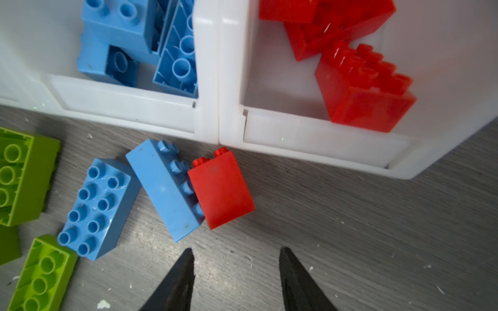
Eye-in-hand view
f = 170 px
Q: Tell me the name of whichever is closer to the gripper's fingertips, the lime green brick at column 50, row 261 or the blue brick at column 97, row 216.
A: the blue brick
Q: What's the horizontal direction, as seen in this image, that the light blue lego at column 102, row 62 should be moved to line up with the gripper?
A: right
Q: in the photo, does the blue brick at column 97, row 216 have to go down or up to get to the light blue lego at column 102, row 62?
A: up
